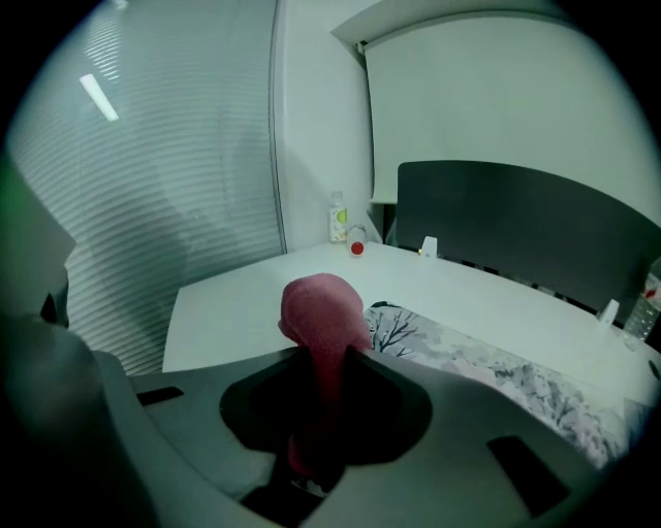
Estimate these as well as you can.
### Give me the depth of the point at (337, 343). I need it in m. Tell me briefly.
Relative to the camera, the point at (337, 343) sits at a depth of 0.098 m.

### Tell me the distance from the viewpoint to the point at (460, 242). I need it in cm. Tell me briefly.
The distance from the camera to the point at (460, 242) is 32.1 cm.

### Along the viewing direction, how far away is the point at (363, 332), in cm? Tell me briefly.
The point at (363, 332) appears at a camera distance of 10.8 cm.

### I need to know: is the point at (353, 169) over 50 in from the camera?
no

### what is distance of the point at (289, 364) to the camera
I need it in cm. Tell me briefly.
In this image, the depth of the point at (289, 364) is roughly 7.6 cm.

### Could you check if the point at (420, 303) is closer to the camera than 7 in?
no

